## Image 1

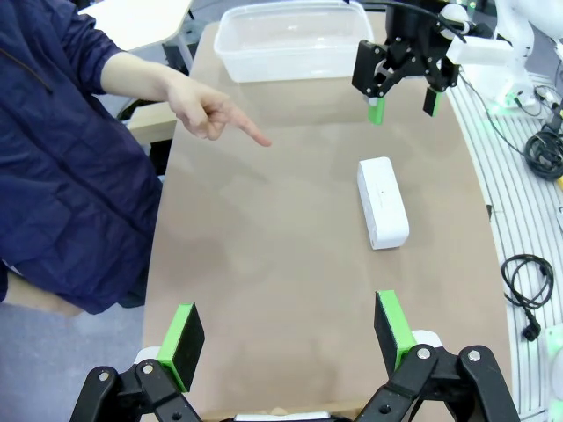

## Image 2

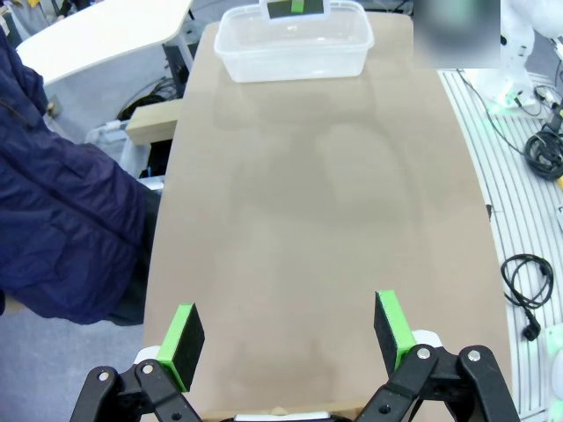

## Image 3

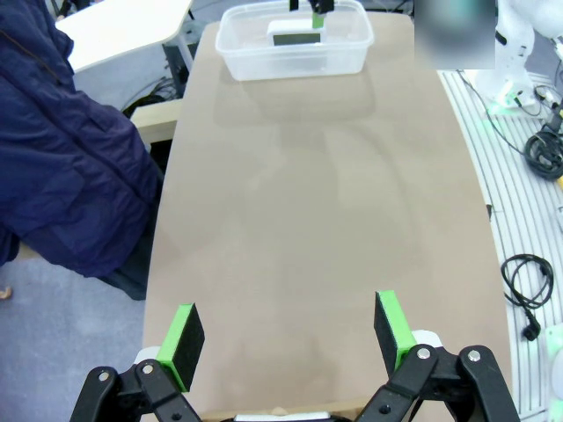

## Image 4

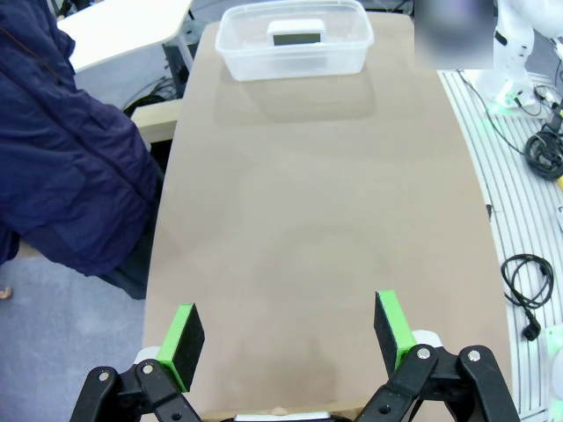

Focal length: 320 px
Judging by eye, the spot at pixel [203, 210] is 54.8 cm from the camera.
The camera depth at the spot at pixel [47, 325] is 138.3 cm.
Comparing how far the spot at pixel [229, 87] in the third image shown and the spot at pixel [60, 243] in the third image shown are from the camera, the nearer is the spot at pixel [60, 243] in the third image shown.
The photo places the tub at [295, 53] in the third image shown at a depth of 57.4 cm.
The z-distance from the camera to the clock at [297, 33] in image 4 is 65.6 cm.
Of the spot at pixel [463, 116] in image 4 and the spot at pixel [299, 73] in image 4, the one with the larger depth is the spot at pixel [463, 116] in image 4.
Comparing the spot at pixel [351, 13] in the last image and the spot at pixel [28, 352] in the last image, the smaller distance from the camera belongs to the spot at pixel [351, 13] in the last image.
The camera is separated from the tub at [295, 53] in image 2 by 57.4 cm.
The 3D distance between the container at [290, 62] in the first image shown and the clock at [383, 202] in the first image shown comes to 35.6 cm.
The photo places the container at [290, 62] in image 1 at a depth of 59.9 cm.
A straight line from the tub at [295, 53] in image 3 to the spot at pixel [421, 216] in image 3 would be 39.0 cm long.
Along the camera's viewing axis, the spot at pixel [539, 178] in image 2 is 65.6 cm out.
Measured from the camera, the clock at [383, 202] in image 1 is 44.5 cm away.
